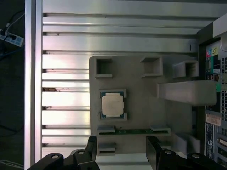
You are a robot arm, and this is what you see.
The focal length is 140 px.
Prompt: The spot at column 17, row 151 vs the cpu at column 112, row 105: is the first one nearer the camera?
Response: nope

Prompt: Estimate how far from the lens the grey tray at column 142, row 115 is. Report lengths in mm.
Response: Around 295 millimeters.

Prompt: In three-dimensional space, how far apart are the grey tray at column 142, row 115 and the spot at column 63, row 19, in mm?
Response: Somewhere around 263 millimeters.

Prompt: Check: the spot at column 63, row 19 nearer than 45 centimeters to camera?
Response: yep

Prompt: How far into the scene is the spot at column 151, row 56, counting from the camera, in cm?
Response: Around 25.9 centimeters.

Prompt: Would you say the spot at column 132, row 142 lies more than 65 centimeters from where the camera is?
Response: nope

